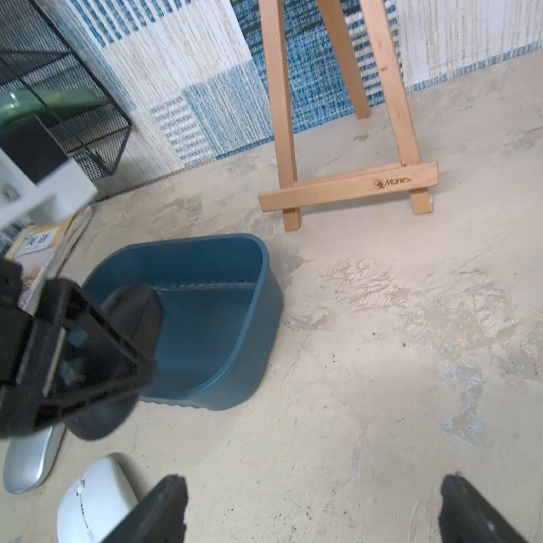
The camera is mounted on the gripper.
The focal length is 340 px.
tool tip to the dark teal storage box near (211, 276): 34.8 cm
tool tip to the wooden easel: 30.4 cm
tool tip to the white mouse near (99, 501): 28.1 cm
